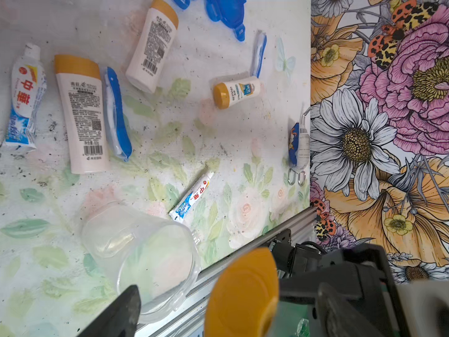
Would you say the white bottle at 143,71 is left or right of the gripper?
(a) right
(b) left
(b) left
quick check: the yellow-orange cap at 172,17 left or right of the tool tip
(a) right
(b) left
(b) left
What's the straight-line gap from fingertip to the small toothpaste tube at 28,76?
(a) 13 cm
(b) 6 cm
(c) 27 cm
(d) 3 cm
(c) 27 cm
